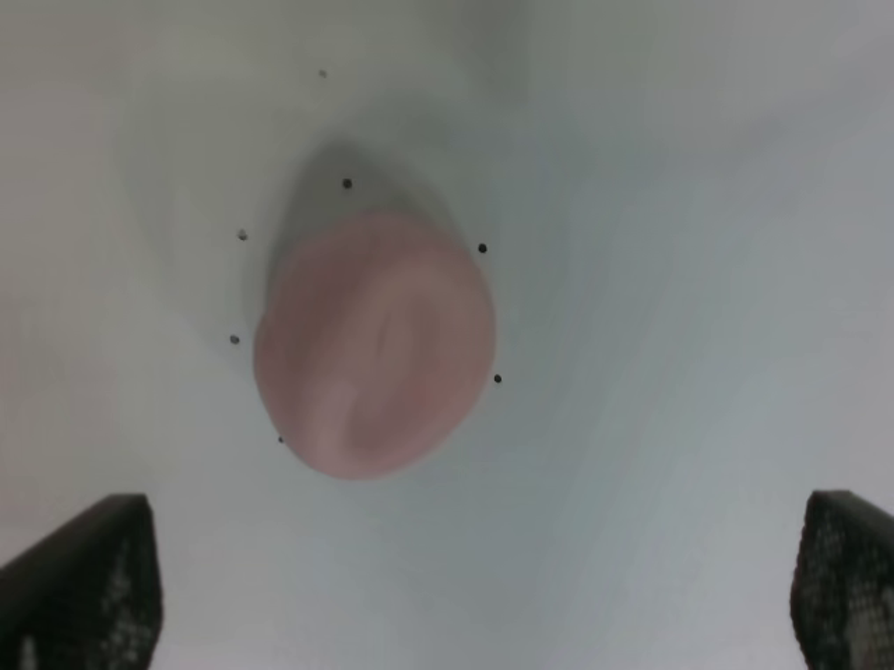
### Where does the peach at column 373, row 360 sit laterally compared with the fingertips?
left by 1.8 cm

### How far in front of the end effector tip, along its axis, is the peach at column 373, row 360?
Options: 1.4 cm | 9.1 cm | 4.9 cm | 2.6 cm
9.1 cm

